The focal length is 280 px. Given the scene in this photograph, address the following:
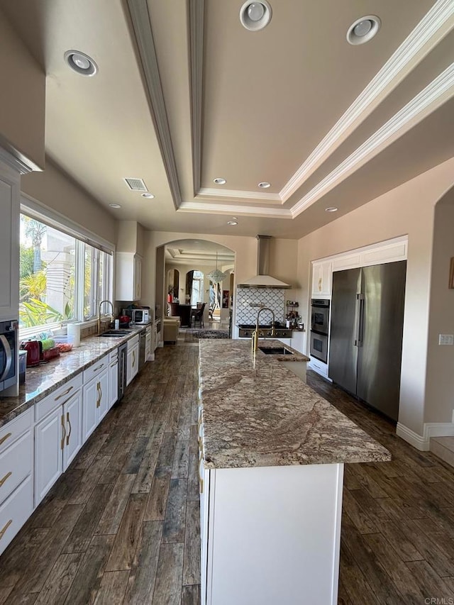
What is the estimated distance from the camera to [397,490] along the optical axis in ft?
7.36

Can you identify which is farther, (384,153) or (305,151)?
(305,151)

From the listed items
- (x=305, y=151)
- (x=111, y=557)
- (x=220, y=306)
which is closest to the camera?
(x=111, y=557)

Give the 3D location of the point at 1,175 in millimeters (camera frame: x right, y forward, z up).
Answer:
(-1268, 1572, 713)

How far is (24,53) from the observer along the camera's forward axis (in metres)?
1.53

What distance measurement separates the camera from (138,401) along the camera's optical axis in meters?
3.88

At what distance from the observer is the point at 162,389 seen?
14.3 feet

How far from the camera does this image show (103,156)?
270 centimetres

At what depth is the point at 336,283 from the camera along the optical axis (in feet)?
15.2

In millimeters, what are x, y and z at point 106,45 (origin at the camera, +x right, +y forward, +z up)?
(-634, 1468, 1346)

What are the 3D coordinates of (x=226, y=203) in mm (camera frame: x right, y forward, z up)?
(-6, 4355, 1533)

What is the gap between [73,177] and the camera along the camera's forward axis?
324 cm

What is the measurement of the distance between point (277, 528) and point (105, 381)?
8.30ft

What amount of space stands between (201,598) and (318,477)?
895 millimetres

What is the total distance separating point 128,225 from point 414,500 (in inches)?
211

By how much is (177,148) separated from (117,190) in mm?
1284

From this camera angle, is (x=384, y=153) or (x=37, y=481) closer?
(x=37, y=481)

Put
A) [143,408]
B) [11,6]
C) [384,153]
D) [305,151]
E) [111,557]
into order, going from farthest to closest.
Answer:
[143,408], [305,151], [384,153], [111,557], [11,6]

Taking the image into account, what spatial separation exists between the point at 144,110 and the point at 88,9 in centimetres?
71

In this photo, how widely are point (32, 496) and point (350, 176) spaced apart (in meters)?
3.71

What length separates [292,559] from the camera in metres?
1.15

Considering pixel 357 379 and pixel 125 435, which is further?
pixel 357 379

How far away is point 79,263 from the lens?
393cm
